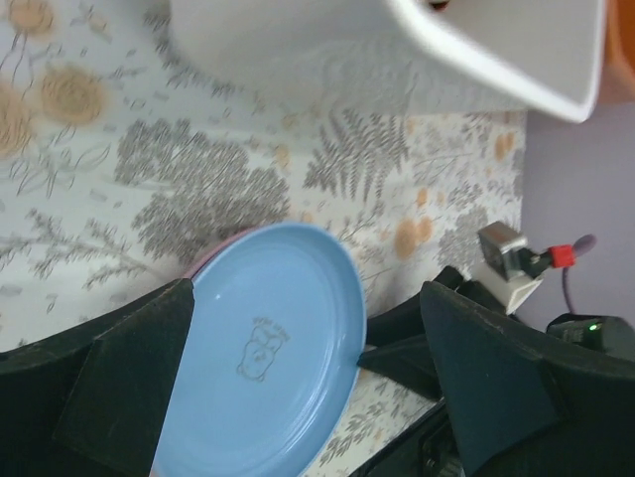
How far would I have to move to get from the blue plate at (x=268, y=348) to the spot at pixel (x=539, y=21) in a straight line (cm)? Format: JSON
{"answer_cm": 31.6}
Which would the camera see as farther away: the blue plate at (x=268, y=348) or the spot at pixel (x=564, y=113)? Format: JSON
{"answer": "blue plate at (x=268, y=348)"}
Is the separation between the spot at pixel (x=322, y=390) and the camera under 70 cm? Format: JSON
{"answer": true}
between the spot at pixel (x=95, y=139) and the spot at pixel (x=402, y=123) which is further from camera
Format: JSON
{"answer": "spot at pixel (x=402, y=123)"}
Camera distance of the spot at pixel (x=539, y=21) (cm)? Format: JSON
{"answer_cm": 28.7}
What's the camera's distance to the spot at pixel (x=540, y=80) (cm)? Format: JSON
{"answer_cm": 29.0}
